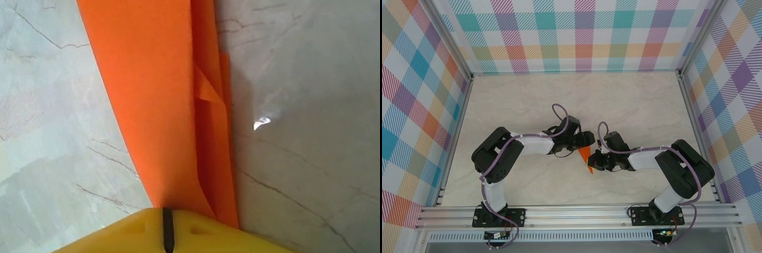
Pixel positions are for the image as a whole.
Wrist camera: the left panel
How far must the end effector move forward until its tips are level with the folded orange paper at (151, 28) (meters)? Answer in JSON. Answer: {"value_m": 0.006}
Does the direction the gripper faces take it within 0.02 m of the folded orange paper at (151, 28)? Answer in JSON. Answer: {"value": false}
